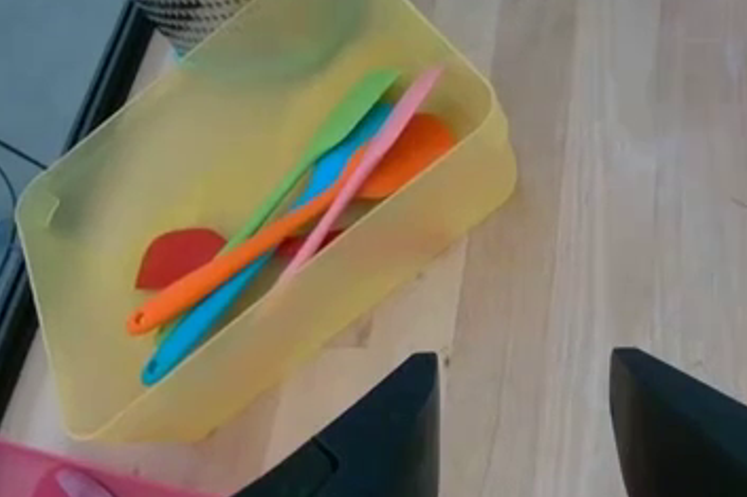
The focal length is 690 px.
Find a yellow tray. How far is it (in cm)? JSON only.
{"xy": [183, 161], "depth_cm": 44.1}
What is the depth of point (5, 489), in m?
0.368
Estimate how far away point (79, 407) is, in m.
0.329
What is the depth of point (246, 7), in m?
0.403
